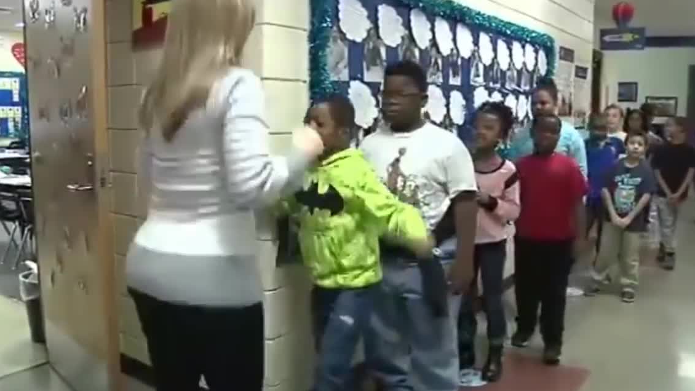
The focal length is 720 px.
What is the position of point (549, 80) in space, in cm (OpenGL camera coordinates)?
(151, 86, -537)

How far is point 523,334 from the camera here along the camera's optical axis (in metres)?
4.04

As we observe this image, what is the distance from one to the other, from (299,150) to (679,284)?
16.2ft

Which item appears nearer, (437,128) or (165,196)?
(165,196)

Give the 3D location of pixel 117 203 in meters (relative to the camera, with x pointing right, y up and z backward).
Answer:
(-1.12, -0.04, -3.50)

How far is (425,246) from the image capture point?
241cm

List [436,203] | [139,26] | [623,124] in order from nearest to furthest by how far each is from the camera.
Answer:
[436,203]
[139,26]
[623,124]

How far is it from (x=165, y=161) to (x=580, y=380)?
264 cm

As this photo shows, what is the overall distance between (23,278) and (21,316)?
0.78 metres

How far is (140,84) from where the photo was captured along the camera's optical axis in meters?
3.30

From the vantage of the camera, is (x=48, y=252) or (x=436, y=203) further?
(x=48, y=252)

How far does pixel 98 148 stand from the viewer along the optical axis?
2.84 metres

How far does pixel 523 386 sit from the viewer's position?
11.2 feet

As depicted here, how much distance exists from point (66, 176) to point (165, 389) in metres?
1.93

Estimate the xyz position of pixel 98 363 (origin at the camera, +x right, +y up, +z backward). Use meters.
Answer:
(-1.06, -0.71, -3.05)

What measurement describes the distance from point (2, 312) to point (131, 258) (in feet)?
12.6

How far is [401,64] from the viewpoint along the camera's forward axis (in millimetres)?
2635

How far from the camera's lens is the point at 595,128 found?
620 centimetres

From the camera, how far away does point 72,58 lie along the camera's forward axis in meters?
3.10

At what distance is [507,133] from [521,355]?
120 cm

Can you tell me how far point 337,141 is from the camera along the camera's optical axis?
2.46 meters

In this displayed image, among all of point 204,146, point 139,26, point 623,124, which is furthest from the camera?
point 623,124

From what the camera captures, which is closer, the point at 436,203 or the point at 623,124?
the point at 436,203
